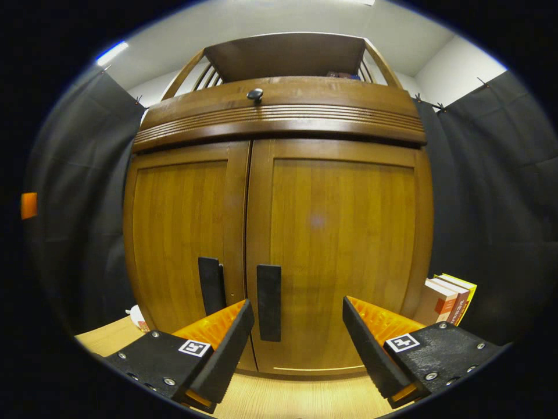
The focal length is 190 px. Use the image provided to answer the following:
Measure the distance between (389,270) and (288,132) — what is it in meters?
0.277

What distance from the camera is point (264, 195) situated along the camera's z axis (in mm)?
260

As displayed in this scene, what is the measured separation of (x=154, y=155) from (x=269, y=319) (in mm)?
381

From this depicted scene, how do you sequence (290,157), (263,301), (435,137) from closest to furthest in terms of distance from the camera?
(263,301) → (290,157) → (435,137)

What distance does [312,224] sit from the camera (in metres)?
0.248

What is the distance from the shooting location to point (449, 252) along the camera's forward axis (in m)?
0.671

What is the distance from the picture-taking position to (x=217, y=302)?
227 millimetres

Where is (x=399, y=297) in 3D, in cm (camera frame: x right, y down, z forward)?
(18.5, 15.6, 21.6)

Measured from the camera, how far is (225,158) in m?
0.273

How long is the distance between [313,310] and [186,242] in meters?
0.232

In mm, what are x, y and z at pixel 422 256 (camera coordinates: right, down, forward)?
(219, 82, 214)

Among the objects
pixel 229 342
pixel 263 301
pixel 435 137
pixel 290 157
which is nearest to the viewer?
pixel 229 342

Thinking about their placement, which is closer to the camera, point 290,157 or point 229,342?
point 229,342

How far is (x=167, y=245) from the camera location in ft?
0.910

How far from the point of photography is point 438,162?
0.732 meters

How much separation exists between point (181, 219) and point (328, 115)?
297mm

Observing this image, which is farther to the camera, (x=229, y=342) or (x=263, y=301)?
(x=263, y=301)

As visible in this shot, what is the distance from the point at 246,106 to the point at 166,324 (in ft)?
1.714

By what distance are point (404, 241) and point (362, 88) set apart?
314 millimetres

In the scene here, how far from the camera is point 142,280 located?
28.6 cm

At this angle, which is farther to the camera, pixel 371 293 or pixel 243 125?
pixel 243 125

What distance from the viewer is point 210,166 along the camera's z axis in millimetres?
276

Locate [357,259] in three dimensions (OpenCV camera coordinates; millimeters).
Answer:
(109, 80, 234)
